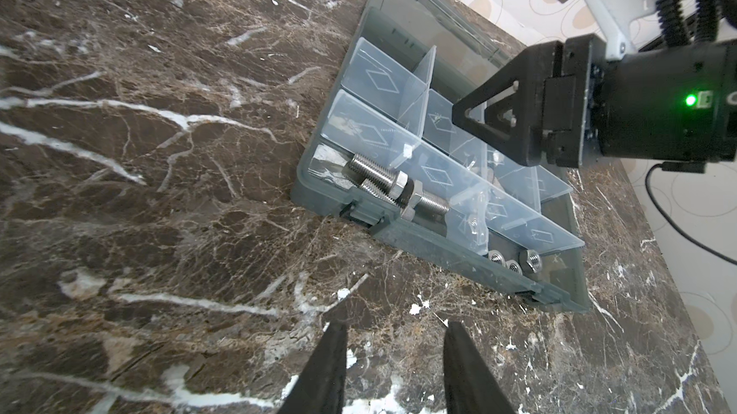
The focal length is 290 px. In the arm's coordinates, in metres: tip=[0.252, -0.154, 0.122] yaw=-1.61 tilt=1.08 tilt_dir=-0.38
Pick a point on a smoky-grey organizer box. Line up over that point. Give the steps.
Smoky-grey organizer box: pixel (385, 118)
Where the gripper would land: (293, 349)
Gap right in the image ≈ 0.028 m
Gap up in the image ≈ 0.140 m
Image right, in the arm's axes = (cos(yaw), sin(yaw)) = (cos(-1.61), sin(-1.61)) = (-0.039, -0.999)
Image up, in the arm's axes = (-sin(yaw), cos(yaw)) = (0.999, -0.039)
Move = gap right × image right + gap up × image up = 0.028 × (-0.039, -0.999) + 0.140 × (0.999, -0.039) = (0.139, -0.033) m
New position = tip + move = (0.252, -0.154) + (0.139, -0.033) = (0.391, -0.187) m
Length of the move = √(0.139² + (-0.033)²) = 0.143 m
Lined up before the move (within 0.02 m)? 0.143 ≥ 0.02, so no
